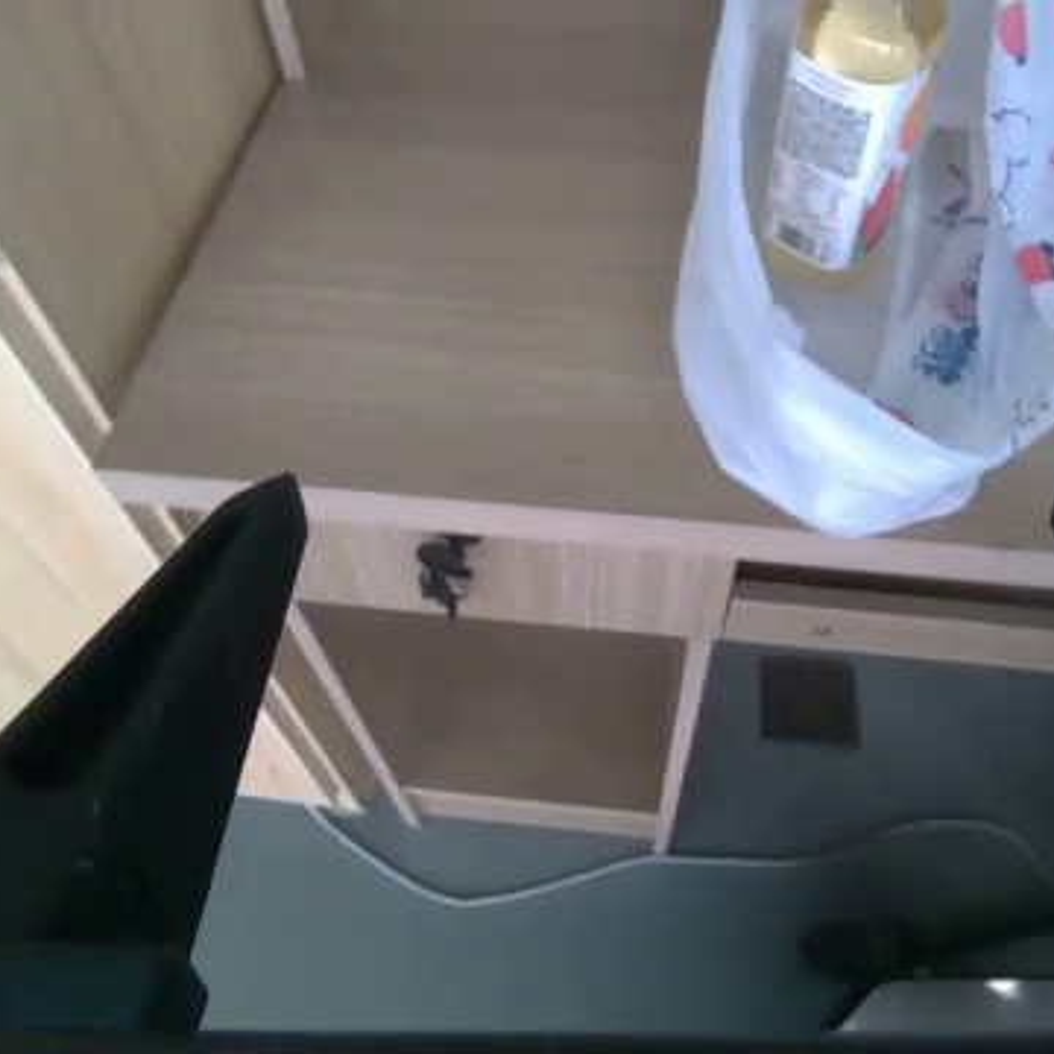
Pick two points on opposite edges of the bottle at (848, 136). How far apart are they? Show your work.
Real span ≈ 6.5 cm
Edges: (779, 122), (908, 149)
Apparent span = √((908 - 779)² + (149 - 122)²) = 132 px
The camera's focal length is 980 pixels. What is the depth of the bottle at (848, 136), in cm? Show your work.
Distance from the camera = focal length × real span / apparent span = 980 × 6.5 / 132 = 48.3 cm
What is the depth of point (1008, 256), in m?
0.491
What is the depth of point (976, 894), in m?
1.071
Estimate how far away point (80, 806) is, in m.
0.079
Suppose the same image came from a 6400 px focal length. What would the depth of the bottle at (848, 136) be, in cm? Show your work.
Distance from the camera = focal length × real span / apparent span = 6400 × 6.5 / 132 = 315.2 cm
